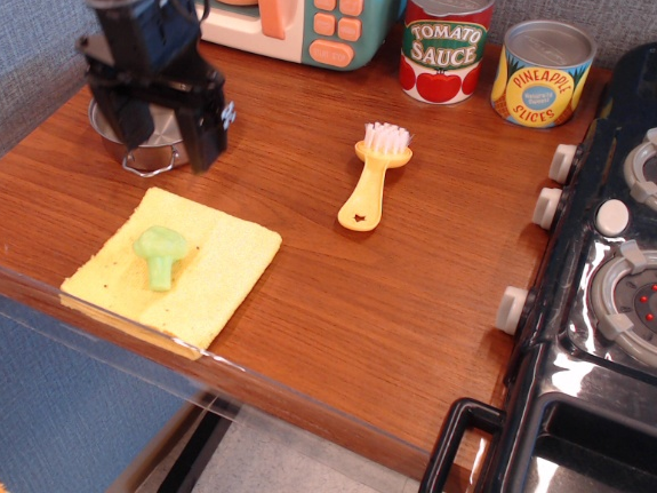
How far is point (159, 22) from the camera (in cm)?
35.7
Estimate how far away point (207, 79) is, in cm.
35.6
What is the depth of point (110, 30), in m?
0.357
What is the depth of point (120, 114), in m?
0.412
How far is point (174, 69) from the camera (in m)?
0.367
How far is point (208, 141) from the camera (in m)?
0.398
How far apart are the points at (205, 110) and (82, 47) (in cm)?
8.5
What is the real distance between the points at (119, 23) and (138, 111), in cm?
8.2
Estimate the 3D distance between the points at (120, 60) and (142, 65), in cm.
1.6
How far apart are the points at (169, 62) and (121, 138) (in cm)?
7.3
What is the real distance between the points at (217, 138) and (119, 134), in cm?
6.3
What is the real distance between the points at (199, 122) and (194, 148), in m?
0.019
